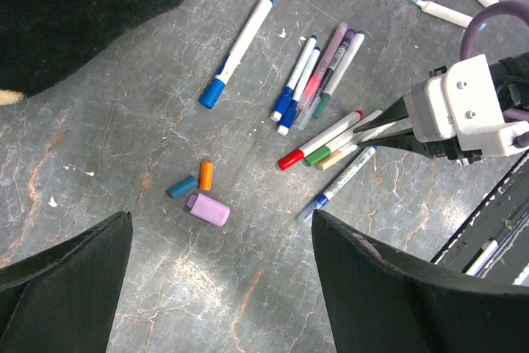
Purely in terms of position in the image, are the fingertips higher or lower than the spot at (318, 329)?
Higher

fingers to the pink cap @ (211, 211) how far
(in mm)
192

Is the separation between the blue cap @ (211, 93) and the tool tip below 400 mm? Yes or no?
Yes

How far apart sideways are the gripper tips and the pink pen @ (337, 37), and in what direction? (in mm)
137 right

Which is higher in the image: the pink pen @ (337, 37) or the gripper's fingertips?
The pink pen @ (337, 37)

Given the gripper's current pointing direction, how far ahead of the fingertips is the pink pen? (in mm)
283

